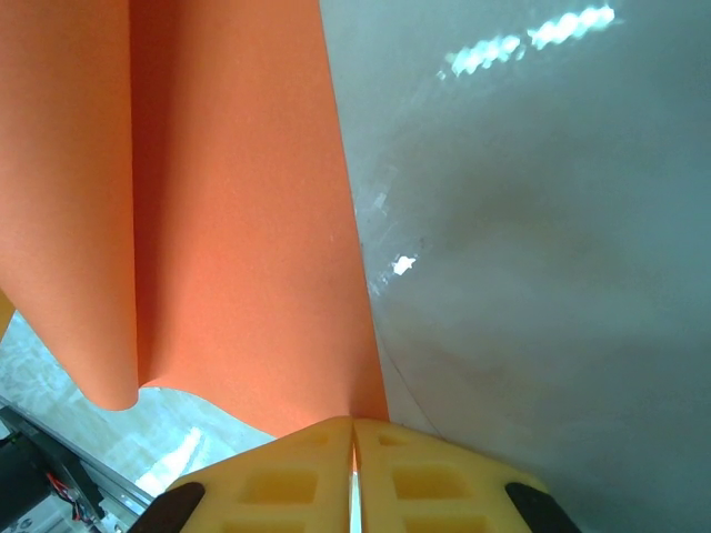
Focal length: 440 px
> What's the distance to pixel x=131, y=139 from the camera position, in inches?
around 3.2 in
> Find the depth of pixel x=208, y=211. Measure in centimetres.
around 8.4 cm
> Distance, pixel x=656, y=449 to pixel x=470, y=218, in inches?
around 1.4 in
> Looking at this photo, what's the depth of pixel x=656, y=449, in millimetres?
around 52 mm
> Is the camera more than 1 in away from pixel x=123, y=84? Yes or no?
yes
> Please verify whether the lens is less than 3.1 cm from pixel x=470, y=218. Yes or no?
no
